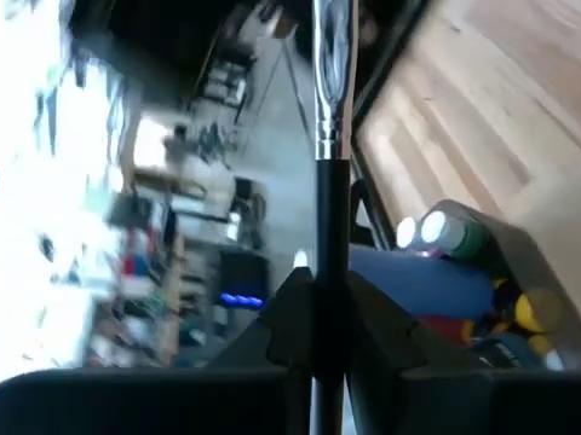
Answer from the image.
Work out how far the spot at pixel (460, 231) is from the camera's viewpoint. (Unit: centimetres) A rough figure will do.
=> It's 30 centimetres away.
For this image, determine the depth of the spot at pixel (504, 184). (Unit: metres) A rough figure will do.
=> Depth: 0.37 metres.
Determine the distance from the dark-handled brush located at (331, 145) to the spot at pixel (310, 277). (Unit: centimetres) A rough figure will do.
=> Estimated: 3 centimetres.
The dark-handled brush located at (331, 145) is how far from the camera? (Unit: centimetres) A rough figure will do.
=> Approximately 9 centimetres.
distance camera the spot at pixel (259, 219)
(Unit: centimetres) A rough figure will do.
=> Around 427 centimetres.
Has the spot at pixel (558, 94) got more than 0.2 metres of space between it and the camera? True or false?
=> true
